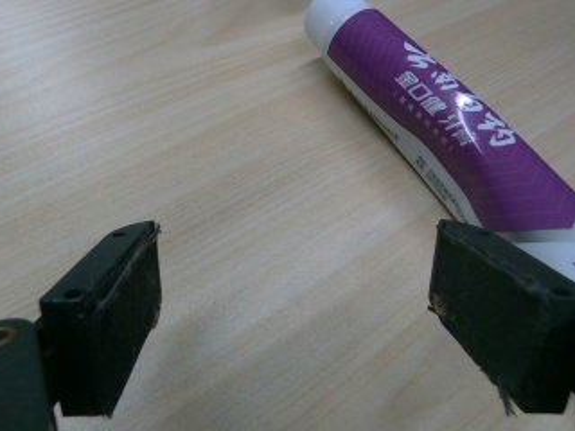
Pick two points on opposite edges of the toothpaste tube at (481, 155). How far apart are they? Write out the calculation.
True size ≈ 3.3 cm
Opposite edges: (440, 199), (508, 127)
Size in the image = √((508 - 440)² + (199 - 127)²) = 99 px
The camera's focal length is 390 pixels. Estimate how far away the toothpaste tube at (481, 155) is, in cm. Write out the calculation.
Depth = focal length · true size / size in the image = 390 · 3.3 / 99 = 13.0 cm
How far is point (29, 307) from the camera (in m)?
0.118
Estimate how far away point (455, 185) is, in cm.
13.6
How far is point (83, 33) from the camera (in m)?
0.196
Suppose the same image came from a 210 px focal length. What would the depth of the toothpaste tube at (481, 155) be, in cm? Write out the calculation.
Depth = focal length · true size / size in the image = 210 · 3.3 / 99 = 7.0 cm
